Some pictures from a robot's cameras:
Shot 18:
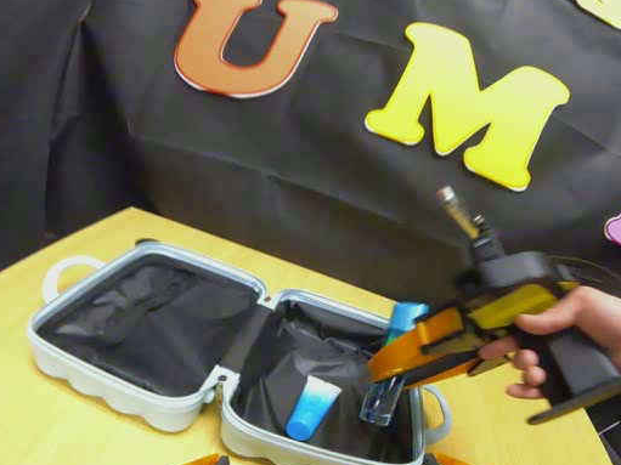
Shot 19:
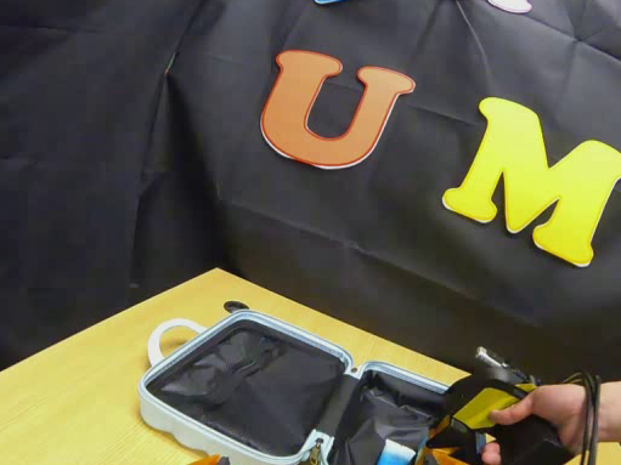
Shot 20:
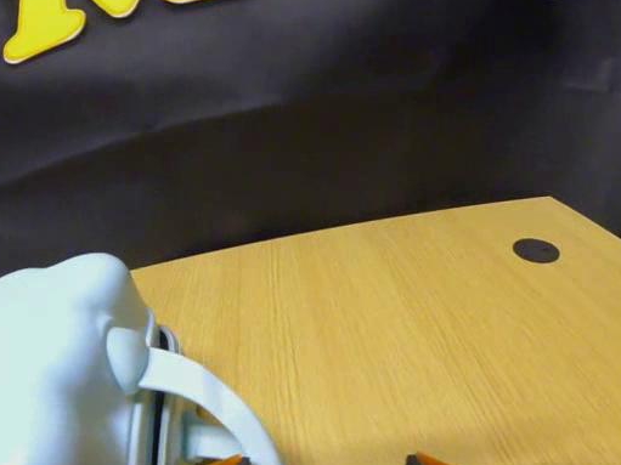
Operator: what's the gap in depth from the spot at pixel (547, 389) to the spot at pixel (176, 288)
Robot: ~198mm
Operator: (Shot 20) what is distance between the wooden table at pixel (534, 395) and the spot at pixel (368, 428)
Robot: ~120mm
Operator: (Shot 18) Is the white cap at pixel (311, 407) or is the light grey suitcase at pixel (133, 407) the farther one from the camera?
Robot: the white cap
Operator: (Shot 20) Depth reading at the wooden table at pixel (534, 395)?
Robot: ~209mm
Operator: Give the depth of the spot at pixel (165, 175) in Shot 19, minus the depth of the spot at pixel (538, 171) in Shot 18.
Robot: 212mm
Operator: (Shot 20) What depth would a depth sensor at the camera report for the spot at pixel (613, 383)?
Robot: ~199mm
